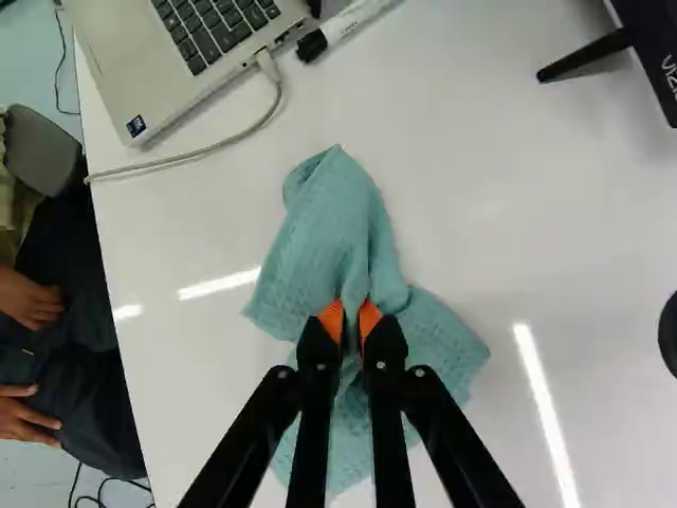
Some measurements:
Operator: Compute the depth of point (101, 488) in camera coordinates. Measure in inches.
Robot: 43.4in
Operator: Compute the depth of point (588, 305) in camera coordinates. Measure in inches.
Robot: 7.5in
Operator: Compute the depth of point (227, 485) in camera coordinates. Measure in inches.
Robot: 3.2in
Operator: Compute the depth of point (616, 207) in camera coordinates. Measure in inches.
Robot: 7.6in
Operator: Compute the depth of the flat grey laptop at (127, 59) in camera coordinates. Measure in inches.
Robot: 9.7in
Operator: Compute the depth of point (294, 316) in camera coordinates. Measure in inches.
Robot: 7.8in
